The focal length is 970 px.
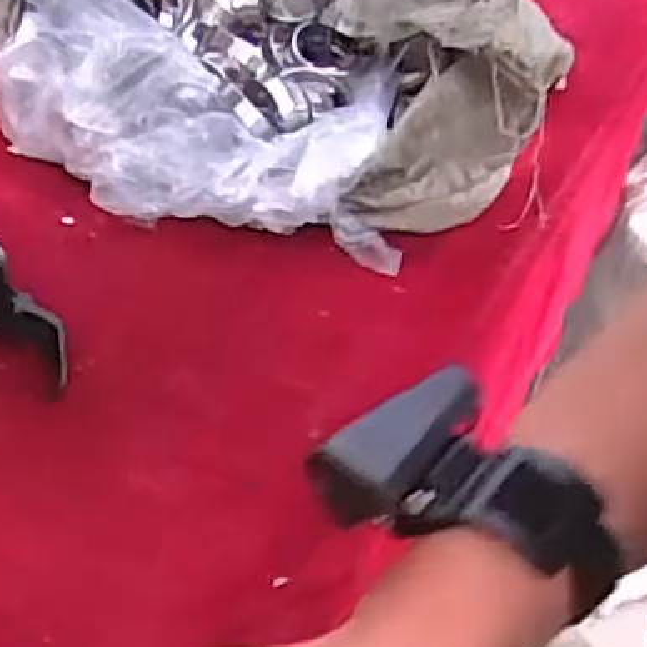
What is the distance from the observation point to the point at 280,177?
2.389ft

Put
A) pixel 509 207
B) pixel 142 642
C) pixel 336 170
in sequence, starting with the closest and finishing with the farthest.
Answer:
1. pixel 142 642
2. pixel 336 170
3. pixel 509 207

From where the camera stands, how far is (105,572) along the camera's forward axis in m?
0.465

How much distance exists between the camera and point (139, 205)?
2.368 ft

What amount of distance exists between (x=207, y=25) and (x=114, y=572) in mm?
568

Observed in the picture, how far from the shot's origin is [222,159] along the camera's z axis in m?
0.727

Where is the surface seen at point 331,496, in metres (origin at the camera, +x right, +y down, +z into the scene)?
(0.002, 0.057, 0.318)

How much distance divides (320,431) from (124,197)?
10.50 inches

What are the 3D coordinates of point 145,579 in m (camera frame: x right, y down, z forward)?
(-0.088, 0.126, 0.468)

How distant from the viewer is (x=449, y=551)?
311mm

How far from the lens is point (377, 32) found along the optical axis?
0.816m

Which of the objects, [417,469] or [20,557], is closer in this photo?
[417,469]

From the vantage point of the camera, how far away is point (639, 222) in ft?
4.433

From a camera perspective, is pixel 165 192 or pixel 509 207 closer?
pixel 165 192

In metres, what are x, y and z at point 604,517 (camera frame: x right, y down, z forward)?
(0.088, 0.062, 0.316)

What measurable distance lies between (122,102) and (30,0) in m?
0.144

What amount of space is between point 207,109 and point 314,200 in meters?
0.132

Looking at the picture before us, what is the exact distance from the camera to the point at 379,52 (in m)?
0.861

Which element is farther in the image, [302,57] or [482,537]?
[302,57]

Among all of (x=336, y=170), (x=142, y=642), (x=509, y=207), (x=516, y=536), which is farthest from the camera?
(x=509, y=207)

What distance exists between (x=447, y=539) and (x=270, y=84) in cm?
55.8

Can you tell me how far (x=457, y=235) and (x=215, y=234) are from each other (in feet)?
0.662

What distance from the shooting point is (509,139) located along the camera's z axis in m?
0.710
